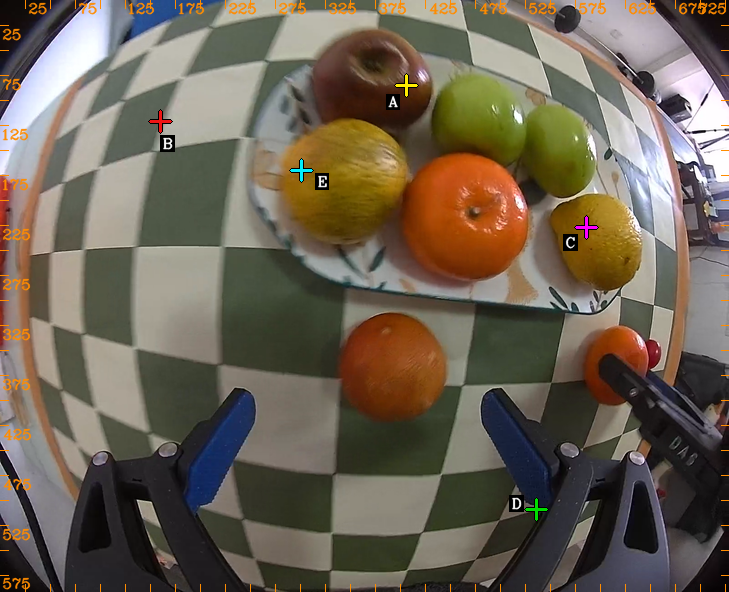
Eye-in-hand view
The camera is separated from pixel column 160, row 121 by 136 mm.
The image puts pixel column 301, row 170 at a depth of 95 mm.
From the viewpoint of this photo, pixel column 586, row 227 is 116 mm away.
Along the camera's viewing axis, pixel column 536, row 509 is 193 mm out.
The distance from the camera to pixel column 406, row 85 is 93 mm.
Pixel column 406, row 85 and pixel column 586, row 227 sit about 120 mm from each other.
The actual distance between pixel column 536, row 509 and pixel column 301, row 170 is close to 343 mm.
